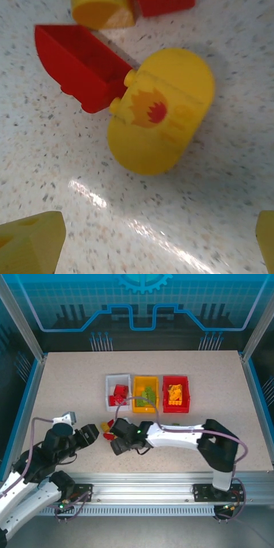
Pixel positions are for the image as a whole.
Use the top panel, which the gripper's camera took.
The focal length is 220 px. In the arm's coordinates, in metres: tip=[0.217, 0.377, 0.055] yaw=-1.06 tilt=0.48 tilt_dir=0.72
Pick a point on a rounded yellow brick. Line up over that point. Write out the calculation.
Rounded yellow brick: at (158, 114)
Spot straight below the gripper: (167, 196)
Error right in the image ≈ -0.001 m
Error up in the image ≈ 0.047 m
Image right, in the arm's axes = (cos(yaw), sin(yaw)) = (cos(-1.06), sin(-1.06)) = (0.489, -0.872)
Image up, in the arm's axes = (-sin(yaw), cos(yaw)) = (0.872, 0.489)
Move = error right · image right + error up · image up = -0.001 · (0.489, -0.872) + 0.047 · (0.872, 0.489) = (0.040, 0.024) m
Target = tip + move = (0.217, 0.377) + (0.040, 0.024) = (0.257, 0.401) m
Distance to move = √(0.040² + 0.024²) = 0.047 m
Lined up already (within 0.02 m)? 0.047 ≥ 0.02, so no
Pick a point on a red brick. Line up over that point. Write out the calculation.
Red brick: at (81, 71)
Spot straight below the gripper: (167, 196)
Error right in the image ≈ -0.038 m
Error up in the image ≈ 0.068 m
Image right, in the arm's axes = (cos(yaw), sin(yaw)) = (cos(-1.06), sin(-1.06)) = (0.489, -0.872)
Image up, in the arm's axes = (-sin(yaw), cos(yaw)) = (0.872, 0.489)
Move = error right · image right + error up · image up = -0.038 · (0.489, -0.872) + 0.068 · (0.872, 0.489) = (0.041, 0.066) m
Target = tip + move = (0.217, 0.377) + (0.041, 0.066) = (0.258, 0.443) m
Distance to move = √(0.041² + 0.066²) = 0.078 m
Lined up already (within 0.02 m)? 0.078 ≥ 0.02, so no
